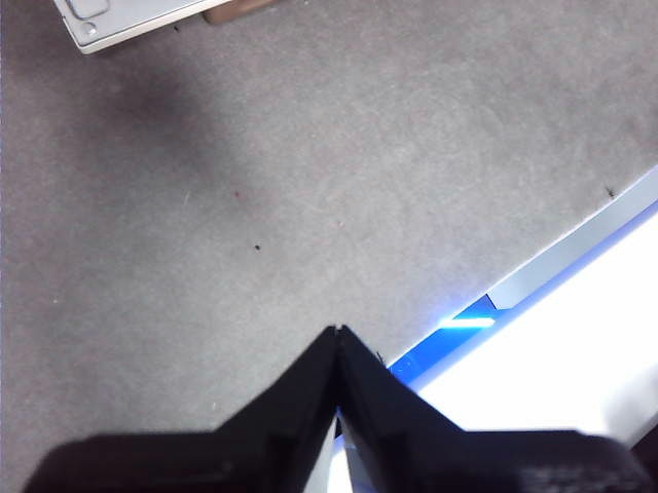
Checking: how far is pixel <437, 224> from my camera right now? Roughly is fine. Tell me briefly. Pixel <437, 224> sits 33 cm from the camera.
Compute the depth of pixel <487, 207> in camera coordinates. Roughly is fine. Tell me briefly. The distance from the camera to pixel <487, 207> is 34 cm.
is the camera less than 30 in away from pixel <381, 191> yes
